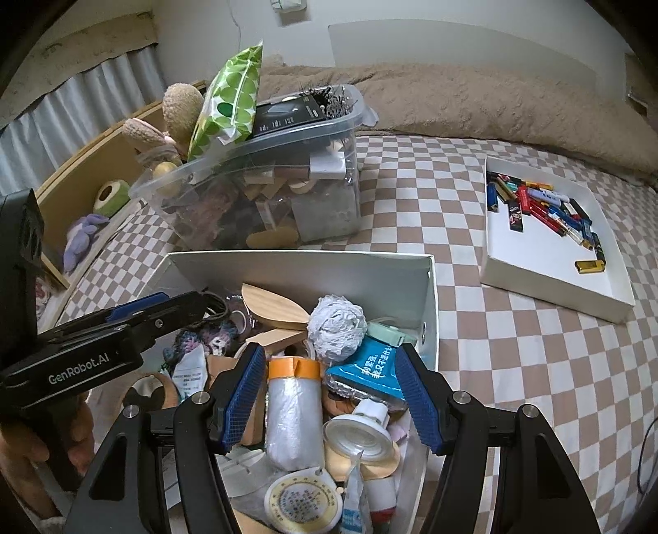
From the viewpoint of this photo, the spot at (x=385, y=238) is 37.6 centimetres away.
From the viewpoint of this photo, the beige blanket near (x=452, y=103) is 51.2 centimetres away.
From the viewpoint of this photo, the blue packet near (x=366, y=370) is 18.4 centimetres away.
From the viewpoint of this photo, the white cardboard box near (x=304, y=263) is 23.1 centimetres away.
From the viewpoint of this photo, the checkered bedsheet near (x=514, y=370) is 21.2 centimetres away.
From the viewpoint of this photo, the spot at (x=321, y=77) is 64.9 centimetres away.
